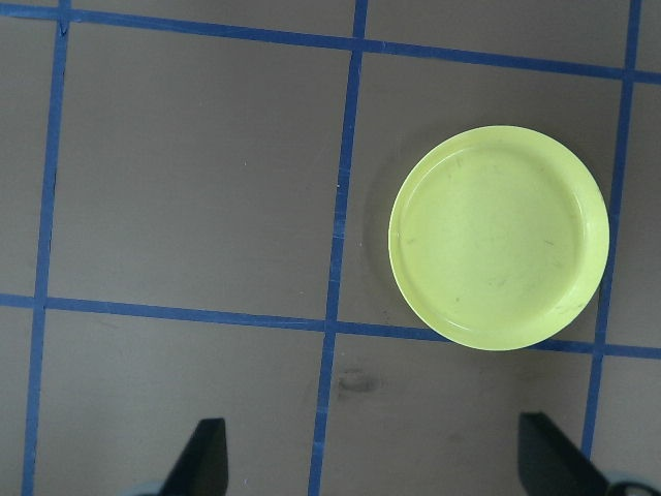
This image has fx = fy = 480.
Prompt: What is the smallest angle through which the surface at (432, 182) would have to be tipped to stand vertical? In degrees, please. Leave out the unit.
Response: 84

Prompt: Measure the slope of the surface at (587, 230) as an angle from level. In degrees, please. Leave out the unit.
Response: 25

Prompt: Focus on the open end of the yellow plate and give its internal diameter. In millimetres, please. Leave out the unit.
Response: 173

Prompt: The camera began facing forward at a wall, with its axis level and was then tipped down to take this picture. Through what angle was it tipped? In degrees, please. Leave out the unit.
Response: 86

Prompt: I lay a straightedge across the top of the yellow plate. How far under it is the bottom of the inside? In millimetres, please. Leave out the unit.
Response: 12

